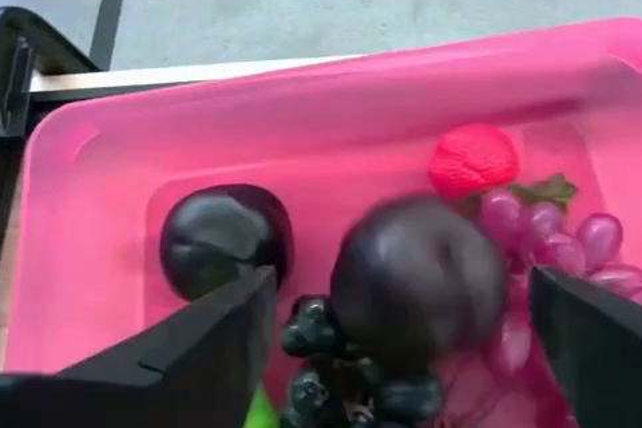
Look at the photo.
**Suppose another picture is butted against this photo's left edge. Is the strawberry at pixel column 474, row 166 nearer that shared border than the opposite edge?**
no

**If sunlight bounced off a mirror at the strawberry at pixel column 474, row 166 and landed on the dark round fruit at pixel column 226, row 226, which way in the frame would the reflected light travel, right or left?**
left

